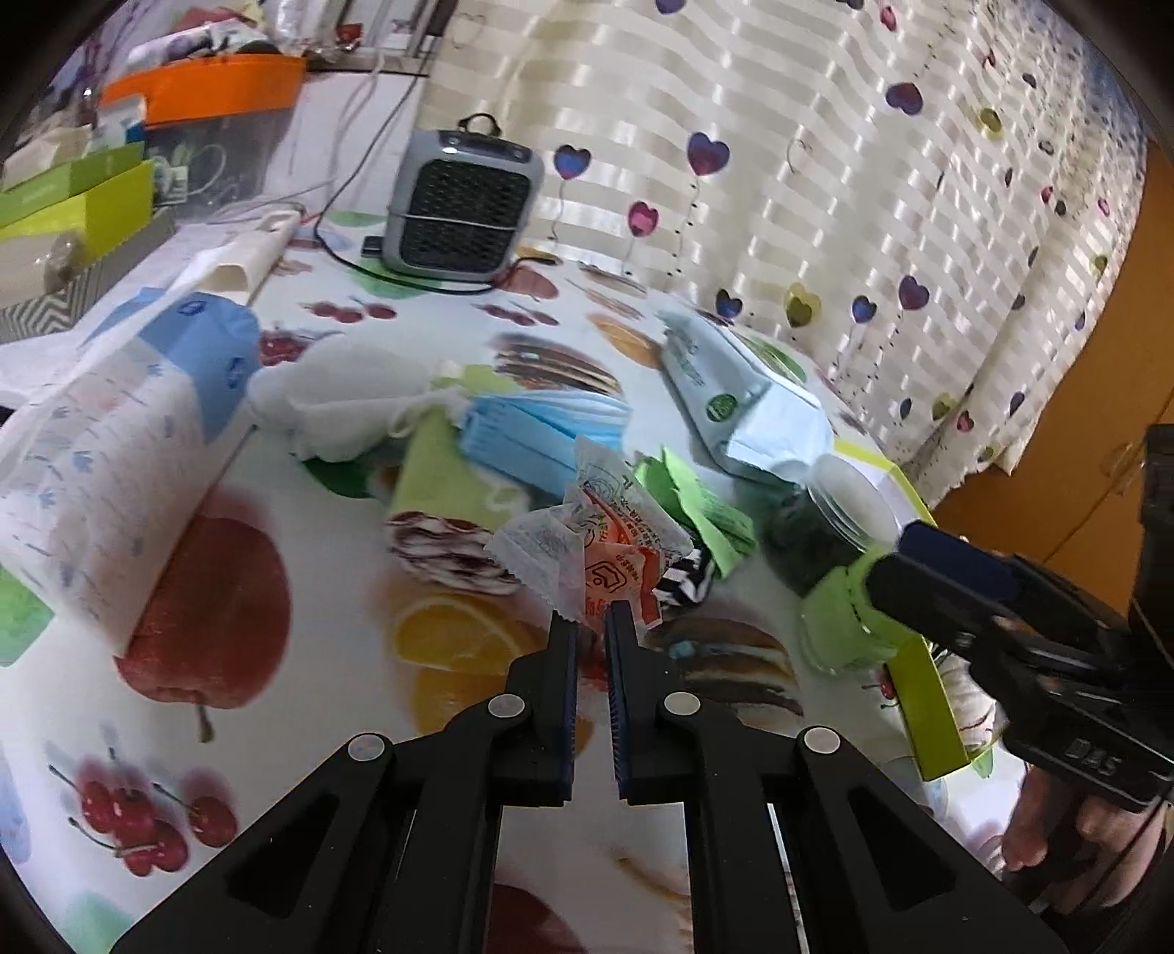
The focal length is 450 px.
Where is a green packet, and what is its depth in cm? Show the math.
Pixel: (723, 528)
Opposite edges: (658, 458), (744, 556)
Apparent size = √((744 - 658)² + (556 - 458)²) = 130 px
Real size ≈ 6.9 cm
Depth = focal length · real size / apparent size = 450 · 6.9 / 130 = 23.9 cm
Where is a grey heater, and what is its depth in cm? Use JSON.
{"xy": [467, 190], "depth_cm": 28.1}
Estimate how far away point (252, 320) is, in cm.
14.4
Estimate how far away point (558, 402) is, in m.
0.185
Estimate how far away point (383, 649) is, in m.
0.139
